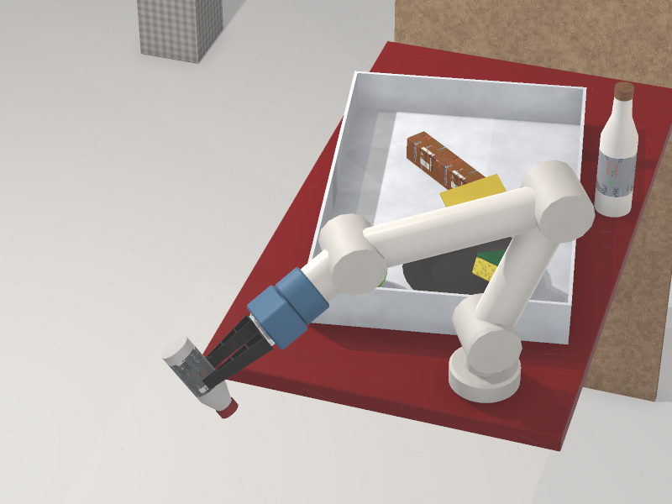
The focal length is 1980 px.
| depth at the bottle at (196, 374) | 2.7m |
| point (12, 84) depth from viewpoint | 5.0m |
| depth of point (345, 308) | 3.0m |
| the box at (439, 161) to the bottle at (196, 374) straight line | 0.7m |
| the box at (439, 161) distance to camera | 3.3m |
| depth at point (606, 210) | 3.2m |
| distance from camera to point (330, 259) | 2.7m |
| distance camera to point (389, 108) | 3.5m |
